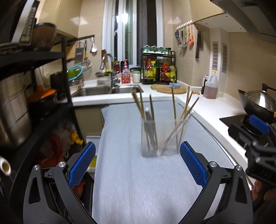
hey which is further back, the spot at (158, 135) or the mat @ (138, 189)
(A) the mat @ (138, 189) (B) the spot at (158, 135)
B
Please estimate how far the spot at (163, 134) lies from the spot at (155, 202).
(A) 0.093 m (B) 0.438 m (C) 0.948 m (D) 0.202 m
D
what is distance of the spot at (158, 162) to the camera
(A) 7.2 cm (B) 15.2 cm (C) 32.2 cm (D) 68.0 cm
C
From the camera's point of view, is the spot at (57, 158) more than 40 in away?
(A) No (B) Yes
A
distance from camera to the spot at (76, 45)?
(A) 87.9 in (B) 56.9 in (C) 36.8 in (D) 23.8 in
C
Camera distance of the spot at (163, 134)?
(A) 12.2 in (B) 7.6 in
A
